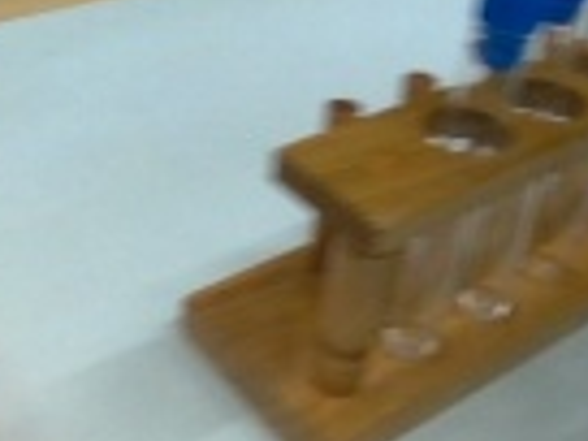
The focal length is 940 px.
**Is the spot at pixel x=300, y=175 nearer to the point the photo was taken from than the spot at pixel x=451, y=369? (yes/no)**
yes

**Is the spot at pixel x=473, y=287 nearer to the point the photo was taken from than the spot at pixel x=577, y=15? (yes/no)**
no

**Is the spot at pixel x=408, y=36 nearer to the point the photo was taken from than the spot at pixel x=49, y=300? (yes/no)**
no

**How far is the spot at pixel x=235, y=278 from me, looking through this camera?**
28.5 centimetres

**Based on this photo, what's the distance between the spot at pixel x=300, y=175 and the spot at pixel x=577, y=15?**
8.2 centimetres

